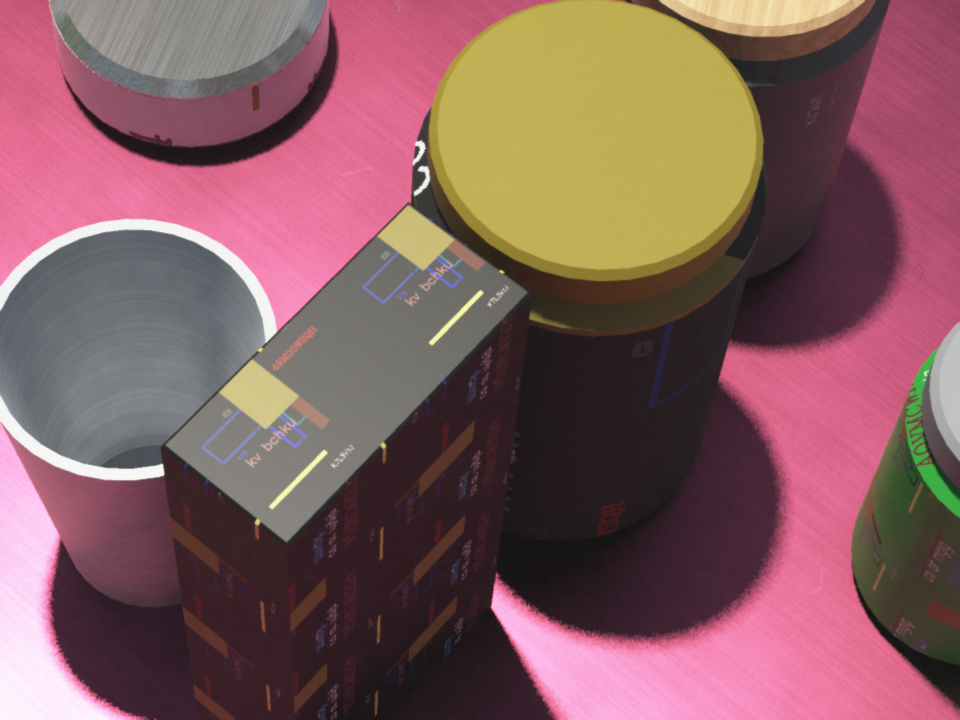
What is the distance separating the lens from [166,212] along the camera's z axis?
0.79m

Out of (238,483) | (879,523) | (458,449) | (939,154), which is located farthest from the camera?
(939,154)

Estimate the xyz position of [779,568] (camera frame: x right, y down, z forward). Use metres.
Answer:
(0.086, 0.060, 0.746)

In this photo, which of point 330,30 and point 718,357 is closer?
point 718,357

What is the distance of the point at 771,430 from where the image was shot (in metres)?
0.77

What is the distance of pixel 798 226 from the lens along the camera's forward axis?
2.532 ft

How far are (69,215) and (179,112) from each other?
0.153 ft

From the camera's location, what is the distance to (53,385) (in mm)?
700

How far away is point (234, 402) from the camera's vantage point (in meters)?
0.56

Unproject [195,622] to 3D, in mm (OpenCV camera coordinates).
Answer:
(-69, 64, 636)

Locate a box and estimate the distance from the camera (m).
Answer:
(351, 485), 0.556 m

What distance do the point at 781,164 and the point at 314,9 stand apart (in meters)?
0.16

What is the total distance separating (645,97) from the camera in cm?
63.9

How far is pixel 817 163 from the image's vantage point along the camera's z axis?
2.432 ft

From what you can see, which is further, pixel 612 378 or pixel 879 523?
pixel 879 523

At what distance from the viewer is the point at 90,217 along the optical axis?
79.0 centimetres

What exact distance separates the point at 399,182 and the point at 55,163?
10.6cm

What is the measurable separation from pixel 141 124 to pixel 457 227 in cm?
19.3
